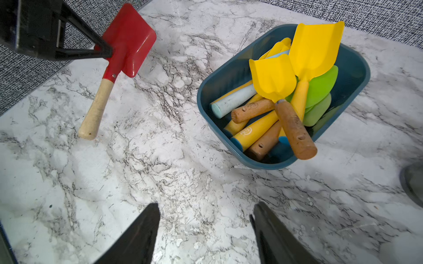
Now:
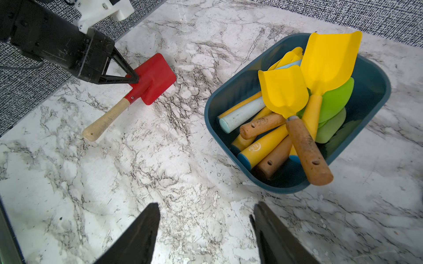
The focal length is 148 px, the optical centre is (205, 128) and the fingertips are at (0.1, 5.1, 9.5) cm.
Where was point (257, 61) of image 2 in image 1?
[248, 49]
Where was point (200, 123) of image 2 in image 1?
[193, 111]
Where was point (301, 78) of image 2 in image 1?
[290, 66]
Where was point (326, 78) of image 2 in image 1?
[312, 65]
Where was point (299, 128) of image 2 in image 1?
[287, 110]
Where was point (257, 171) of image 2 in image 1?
[249, 153]
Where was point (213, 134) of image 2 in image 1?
[207, 118]
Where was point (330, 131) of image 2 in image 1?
[317, 115]
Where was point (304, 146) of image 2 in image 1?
[290, 124]
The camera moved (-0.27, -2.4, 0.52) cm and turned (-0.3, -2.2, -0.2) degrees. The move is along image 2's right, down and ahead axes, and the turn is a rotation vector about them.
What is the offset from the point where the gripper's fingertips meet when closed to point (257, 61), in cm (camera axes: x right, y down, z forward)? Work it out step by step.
In image 1: (248, 49)
Lens distortion: small, but non-square pixels can throw off triangulation
Estimated depth ~ 24.7 cm
Right of the camera ~ 8.6 cm
Down from the camera ~ -10.4 cm
From the fingertips = (right, down, depth) - fingertips = (8.6, -10.4, 24.7) - (0.1, 5.1, 9.5) = (8.5, -15.5, 15.2) cm
Between the fingers? no
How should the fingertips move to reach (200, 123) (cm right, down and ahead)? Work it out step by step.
In image 1: (193, 111)
Lens distortion: small, but non-square pixels can throw off triangulation
Estimated depth ~ 29.0 cm
Right of the camera ~ -1.1 cm
Down from the camera ~ -0.8 cm
From the fingertips = (right, down, depth) - fingertips = (-1.1, -0.8, 29.0) - (0.1, 5.1, 9.5) = (-1.2, -5.9, 19.5) cm
Between the fingers? no
